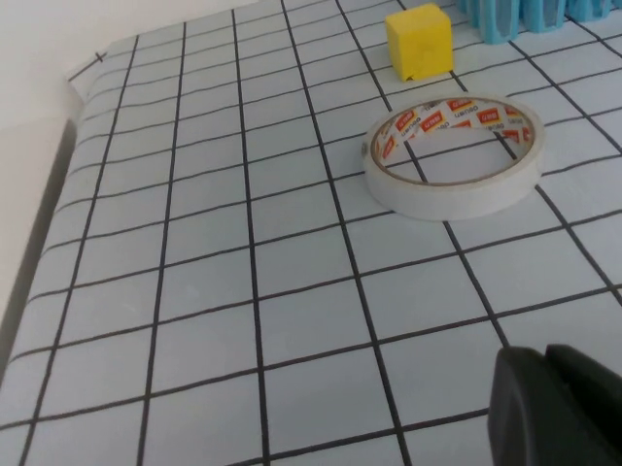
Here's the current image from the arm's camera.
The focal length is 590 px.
Measure how far the surface at [346, 302] and the tape roll located at [452, 155] are from each other. Measure in cm. Number only. Answer: 12.3
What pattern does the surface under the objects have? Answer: It has a grid of dark lines on a white background.
Does the surface at [101, 338] fall at a range of less than 10 cm from the camera? Reply YES or NO. Answer: NO
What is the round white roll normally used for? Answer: It is tape, normally used for sticking, sealing or masking things.
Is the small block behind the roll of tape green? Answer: No, the small block behind the roll of tape is yellow.
